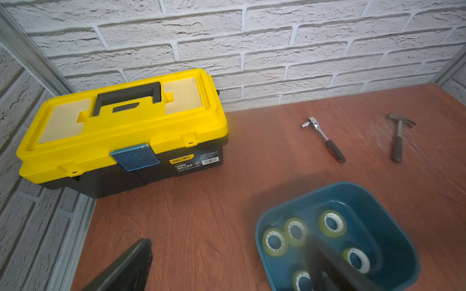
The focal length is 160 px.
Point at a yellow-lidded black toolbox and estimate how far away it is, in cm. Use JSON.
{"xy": [109, 140], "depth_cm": 27.8}
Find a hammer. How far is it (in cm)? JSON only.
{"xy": [402, 120], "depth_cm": 48.5}
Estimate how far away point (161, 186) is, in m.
0.42
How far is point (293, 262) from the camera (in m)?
0.32
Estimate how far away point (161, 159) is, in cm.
33.9
